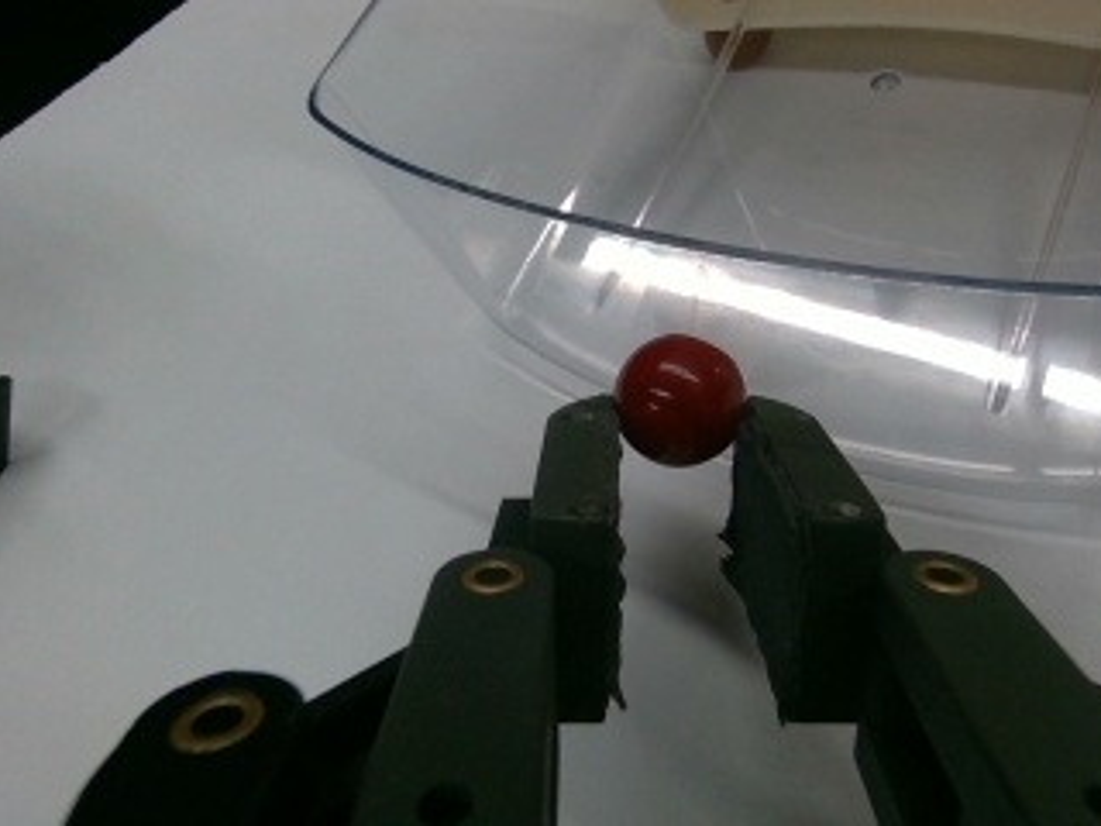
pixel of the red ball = (679, 400)
